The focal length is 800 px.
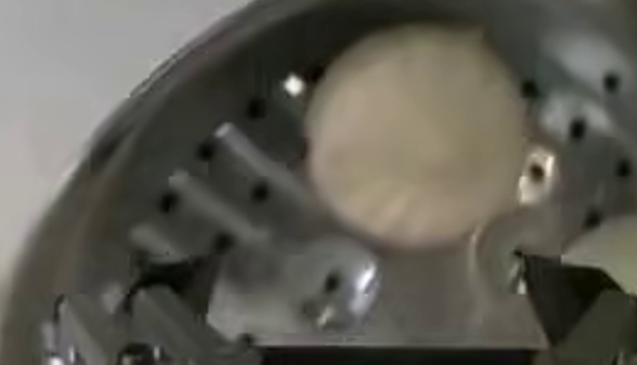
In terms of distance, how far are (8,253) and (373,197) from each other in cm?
24.7

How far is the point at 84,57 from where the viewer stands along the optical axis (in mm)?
420

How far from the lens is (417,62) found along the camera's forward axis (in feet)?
0.841

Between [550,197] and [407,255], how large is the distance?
0.059 meters

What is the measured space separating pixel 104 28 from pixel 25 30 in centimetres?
4.0

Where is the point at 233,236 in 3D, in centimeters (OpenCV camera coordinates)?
(-3.1, 1.9, 29.6)

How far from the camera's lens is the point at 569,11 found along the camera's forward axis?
0.955ft

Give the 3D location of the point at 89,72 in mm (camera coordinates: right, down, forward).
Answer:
(-121, -59, 421)

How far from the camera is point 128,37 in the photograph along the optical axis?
1.383 feet

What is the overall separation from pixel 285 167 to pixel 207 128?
32 millimetres

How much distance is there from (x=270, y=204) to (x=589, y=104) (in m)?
0.127

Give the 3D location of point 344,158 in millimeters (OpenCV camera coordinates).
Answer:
(8, -9, 260)

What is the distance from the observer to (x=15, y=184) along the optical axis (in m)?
0.424

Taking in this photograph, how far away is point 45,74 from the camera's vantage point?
16.48 inches

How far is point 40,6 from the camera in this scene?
41.4 cm

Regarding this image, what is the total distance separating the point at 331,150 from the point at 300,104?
33 mm

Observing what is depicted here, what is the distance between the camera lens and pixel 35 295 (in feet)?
0.762

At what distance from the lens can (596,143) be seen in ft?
1.009
